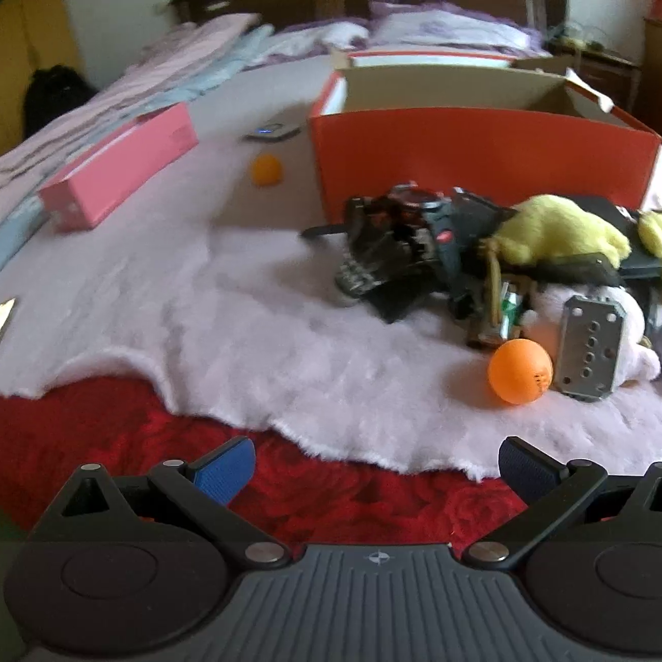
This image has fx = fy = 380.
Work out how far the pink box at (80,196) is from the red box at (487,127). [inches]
22 in
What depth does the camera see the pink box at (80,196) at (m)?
0.40 m
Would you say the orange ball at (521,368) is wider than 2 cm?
yes
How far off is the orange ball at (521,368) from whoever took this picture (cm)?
22 cm
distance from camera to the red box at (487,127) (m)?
0.27 m
